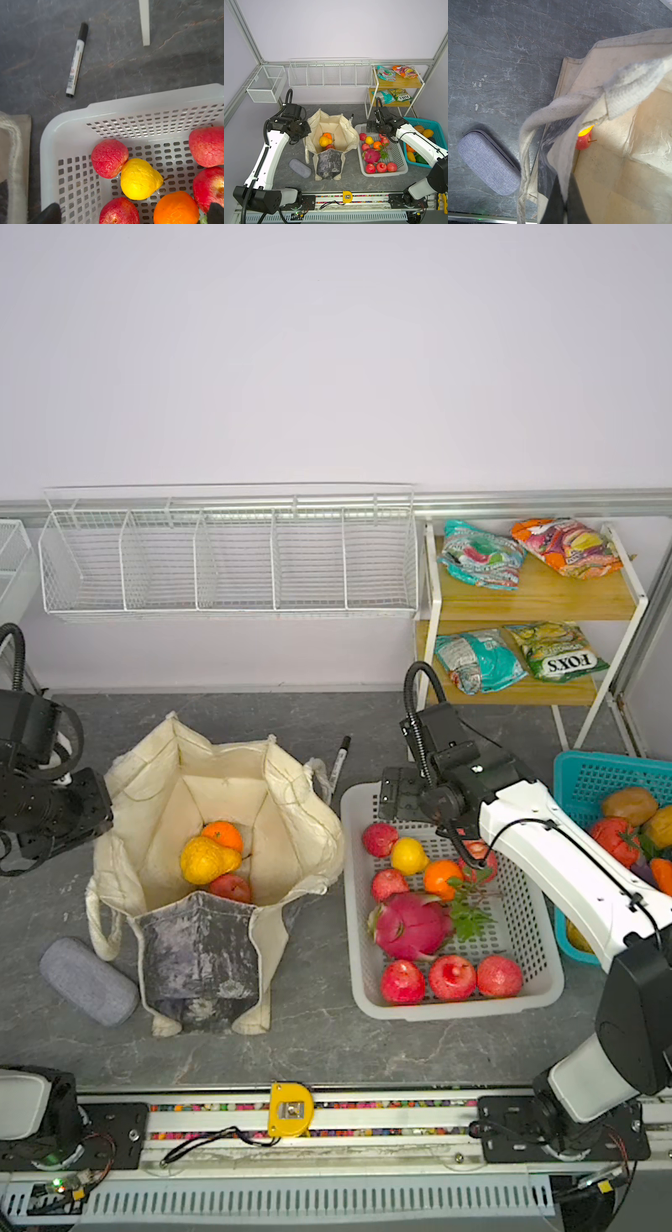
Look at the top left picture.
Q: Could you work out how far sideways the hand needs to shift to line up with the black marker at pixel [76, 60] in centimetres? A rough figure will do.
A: 10 to the left
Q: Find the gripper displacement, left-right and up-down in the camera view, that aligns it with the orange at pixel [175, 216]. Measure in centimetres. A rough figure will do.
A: 5 to the right, 9 down
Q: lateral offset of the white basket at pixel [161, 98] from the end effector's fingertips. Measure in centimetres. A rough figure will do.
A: 3 to the right
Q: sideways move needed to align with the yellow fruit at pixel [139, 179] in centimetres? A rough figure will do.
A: 1 to the right
